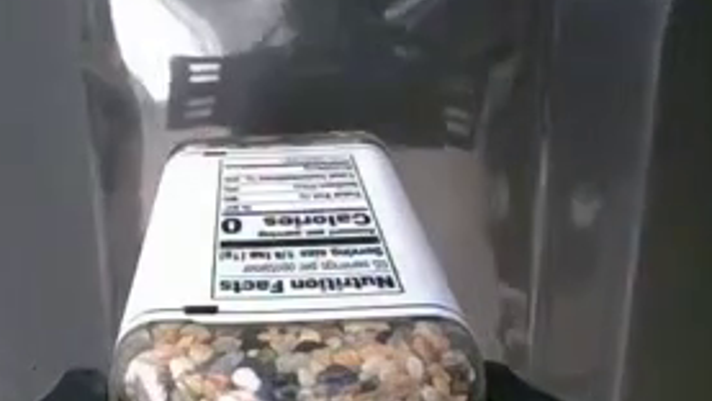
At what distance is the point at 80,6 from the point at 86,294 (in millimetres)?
87

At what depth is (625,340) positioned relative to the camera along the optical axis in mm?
269

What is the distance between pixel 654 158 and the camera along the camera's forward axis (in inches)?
9.97

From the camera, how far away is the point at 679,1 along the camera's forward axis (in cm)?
24.2

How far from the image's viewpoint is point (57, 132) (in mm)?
235

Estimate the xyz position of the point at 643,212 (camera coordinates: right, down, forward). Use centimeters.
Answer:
(8.1, 0.4, 25.7)

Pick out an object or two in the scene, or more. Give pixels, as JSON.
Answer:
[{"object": "clear jar", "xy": [296, 309]}]

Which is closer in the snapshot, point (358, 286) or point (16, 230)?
point (358, 286)

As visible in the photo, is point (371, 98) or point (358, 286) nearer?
point (358, 286)

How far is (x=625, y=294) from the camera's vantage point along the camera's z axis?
0.867 ft

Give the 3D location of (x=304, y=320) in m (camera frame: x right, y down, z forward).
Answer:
(-0.006, 0.013, 0.089)

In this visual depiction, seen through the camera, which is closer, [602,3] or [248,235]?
[248,235]

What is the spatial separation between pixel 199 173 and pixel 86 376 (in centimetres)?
4.6

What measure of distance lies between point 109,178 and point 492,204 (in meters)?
0.113

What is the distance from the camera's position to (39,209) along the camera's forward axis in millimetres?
241

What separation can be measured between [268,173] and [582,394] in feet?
0.581

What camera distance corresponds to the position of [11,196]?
0.784 ft

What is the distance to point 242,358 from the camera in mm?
84
